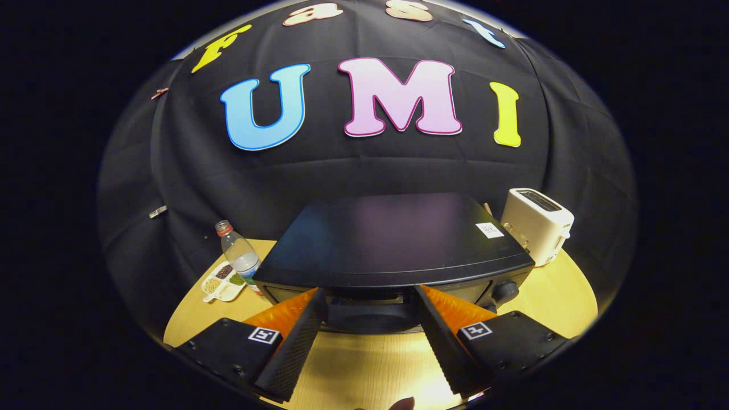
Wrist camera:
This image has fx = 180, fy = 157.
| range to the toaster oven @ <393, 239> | 0.213 meters |
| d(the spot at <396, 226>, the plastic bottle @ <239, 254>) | 0.277 meters |
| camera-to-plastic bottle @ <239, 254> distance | 0.255 meters |
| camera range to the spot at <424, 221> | 0.247 meters |
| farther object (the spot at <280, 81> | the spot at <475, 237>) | The spot at <280, 81> |
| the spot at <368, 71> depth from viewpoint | 0.362 meters |
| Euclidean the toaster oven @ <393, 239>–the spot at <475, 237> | 0.105 meters |
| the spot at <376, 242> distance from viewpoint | 0.211 meters |
